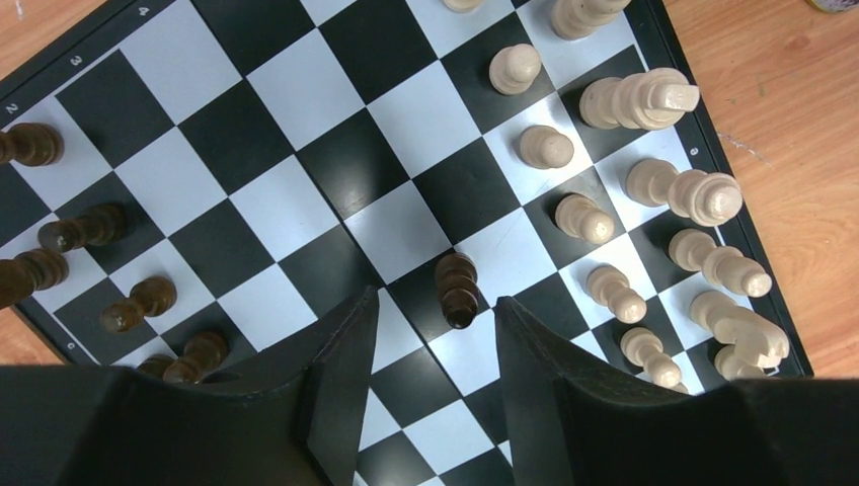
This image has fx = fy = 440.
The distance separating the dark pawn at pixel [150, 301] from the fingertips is 11.3 centimeters.
